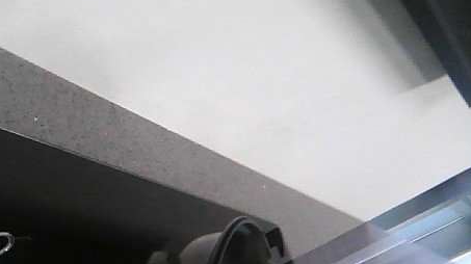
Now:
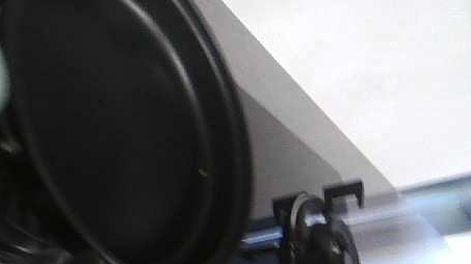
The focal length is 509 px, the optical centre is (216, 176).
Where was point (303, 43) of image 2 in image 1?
[187, 106]
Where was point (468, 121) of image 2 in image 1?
[395, 139]
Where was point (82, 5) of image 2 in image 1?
out of view
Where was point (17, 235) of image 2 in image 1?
out of view
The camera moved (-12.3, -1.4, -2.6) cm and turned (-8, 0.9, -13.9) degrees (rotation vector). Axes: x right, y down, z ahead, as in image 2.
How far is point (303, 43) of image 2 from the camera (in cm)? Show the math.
In image 1: (187, 106)
Lens distortion: small
Without the rotation = (187, 106) rotated by (8, -0.9, 13.9) degrees = (205, 26)
Disparity in x = 205 − 303 = -98 px
Pixels from centre = 205 − 216 = -11 px
Depth = (focal length × move right − pixels from centre × move ahead) / disparity = (509 × (-12.3) − (-11) × (-2.6)) / (-98) = (-6260.7 − 28.6) / (-98) = -6289.3 / (-98) = 64.2 cm
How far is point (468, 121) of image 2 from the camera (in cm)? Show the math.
In image 1: (395, 139)
Lens distortion: small
Without the rotation = (395, 139) rotated by (8, -0.9, 13.9) degrees = (401, 111)
Disparity in x = 401 − 468 = -67 px
Pixels from centre = 401 − 216 = 185 px
Depth = (focal length × move right − pixels from centre × move ahead) / disparity = (509 × (-12.3) − 185 × (-2.6)) / (-67) = (-6260.7 − (-481)) / (-67) = -5779.7 / (-67) = 86.3 cm
